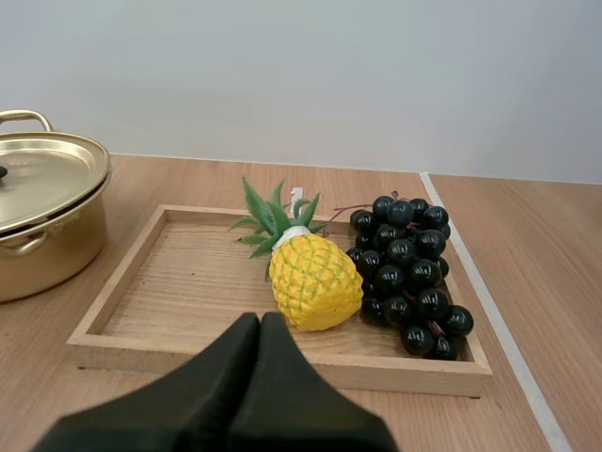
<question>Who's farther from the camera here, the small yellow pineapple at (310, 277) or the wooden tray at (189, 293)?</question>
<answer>wooden tray</answer>
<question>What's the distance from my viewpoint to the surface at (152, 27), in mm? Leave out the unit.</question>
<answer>391</answer>
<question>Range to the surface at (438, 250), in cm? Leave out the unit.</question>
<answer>26.6</answer>
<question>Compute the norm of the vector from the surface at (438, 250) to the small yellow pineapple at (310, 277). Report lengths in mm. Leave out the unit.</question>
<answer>103</answer>
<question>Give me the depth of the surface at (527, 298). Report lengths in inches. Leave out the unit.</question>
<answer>12.0</answer>
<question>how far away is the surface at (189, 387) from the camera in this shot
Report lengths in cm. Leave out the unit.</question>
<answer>6.5</answer>
